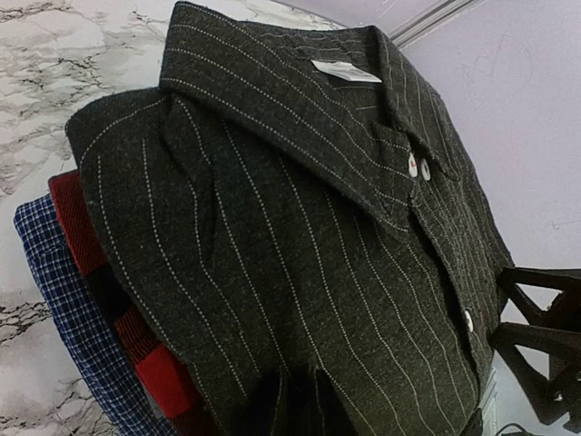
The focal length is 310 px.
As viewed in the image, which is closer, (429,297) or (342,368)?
(342,368)

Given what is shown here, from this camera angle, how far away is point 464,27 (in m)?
0.441

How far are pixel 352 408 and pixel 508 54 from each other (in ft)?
1.960

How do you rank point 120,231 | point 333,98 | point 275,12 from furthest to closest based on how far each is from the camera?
point 275,12 → point 333,98 → point 120,231

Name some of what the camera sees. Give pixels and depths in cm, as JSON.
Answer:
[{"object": "blue checked shirt", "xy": [59, 272], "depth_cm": 12.3}, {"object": "black pinstripe shirt", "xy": [300, 228], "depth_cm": 8.7}, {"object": "red-and-black plaid shirt", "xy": [77, 218], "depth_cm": 8.9}]

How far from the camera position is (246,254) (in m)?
0.079

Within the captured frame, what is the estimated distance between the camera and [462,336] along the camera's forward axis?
0.124 meters

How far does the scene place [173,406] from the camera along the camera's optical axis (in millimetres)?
85

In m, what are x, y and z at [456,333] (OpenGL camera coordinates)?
(0.073, -0.050, -0.121)

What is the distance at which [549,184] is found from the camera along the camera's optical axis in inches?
15.63

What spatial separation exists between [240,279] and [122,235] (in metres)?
0.032

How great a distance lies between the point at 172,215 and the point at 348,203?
5.6 centimetres

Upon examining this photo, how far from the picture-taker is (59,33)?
0.548 ft

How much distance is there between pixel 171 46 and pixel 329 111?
0.192ft

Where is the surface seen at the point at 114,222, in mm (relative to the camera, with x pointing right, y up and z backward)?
(-41, 0, -61)

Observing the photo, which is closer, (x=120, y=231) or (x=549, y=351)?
(x=120, y=231)

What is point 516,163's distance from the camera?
1.435ft

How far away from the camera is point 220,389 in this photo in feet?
0.231
